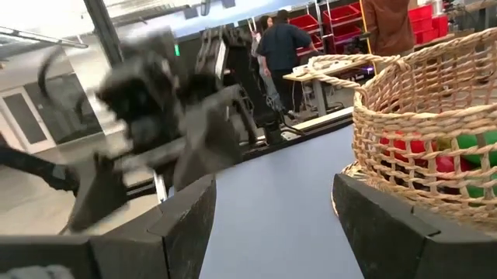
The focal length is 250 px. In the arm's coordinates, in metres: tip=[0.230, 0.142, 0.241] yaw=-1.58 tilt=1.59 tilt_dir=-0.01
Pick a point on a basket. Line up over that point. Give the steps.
Basket: pixel (425, 116)
Where the gripper would land: below the picture
Offset right in the picture ≈ 0.172 m
Offset up in the picture ≈ 0.181 m
Picture right, in the arm's axes = (cos(yaw), sin(yaw)) = (cos(-1.58), sin(-1.58)) = (-0.009, -1.000)
Picture up, in the arm's axes = (-sin(yaw), cos(yaw)) = (1.000, -0.009)
Move = offset right × picture right + offset up × picture up = 0.172 × (-0.009, -1.000) + 0.181 × (1.000, -0.009) = (0.179, -0.174) m
New position = tip + move = (0.230, 0.142) + (0.179, -0.174) = (0.409, -0.032) m
Distance to move = √(0.179² + (-0.174)²) = 0.250 m
Lined up already (within 0.02 m)? 0.250 ≥ 0.02, so no
